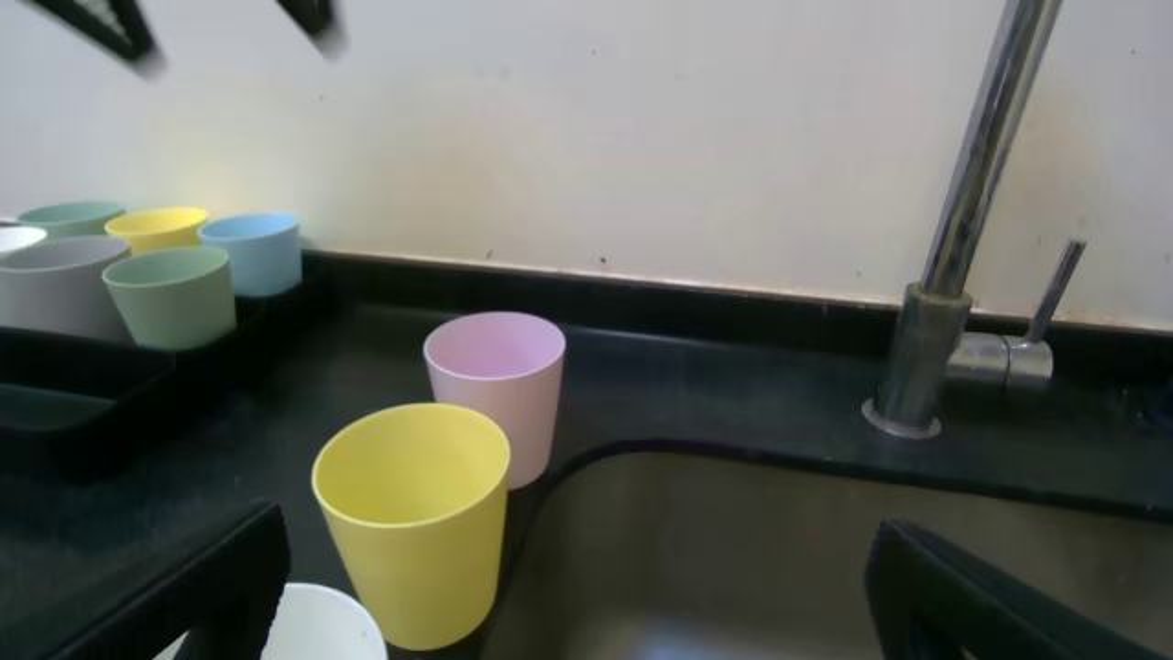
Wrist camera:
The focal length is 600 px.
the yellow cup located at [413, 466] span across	6.6 cm
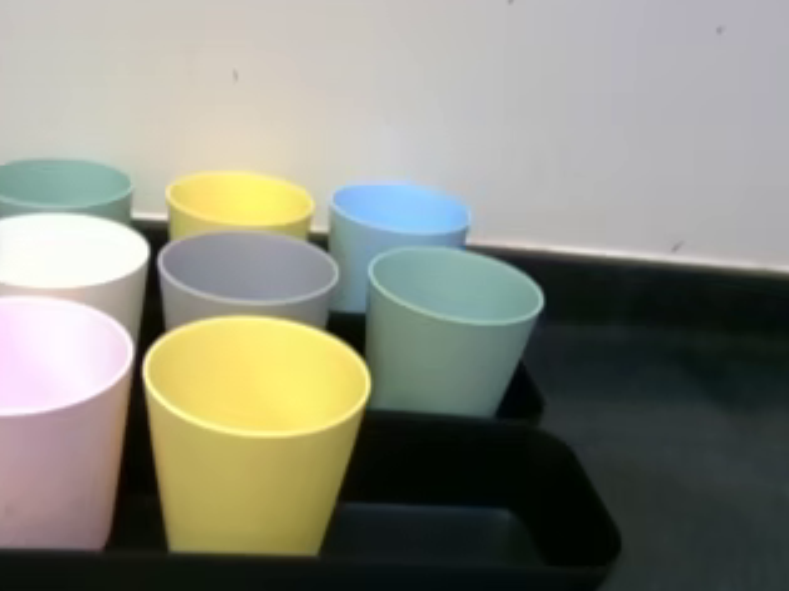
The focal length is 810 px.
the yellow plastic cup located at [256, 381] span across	6.2 cm
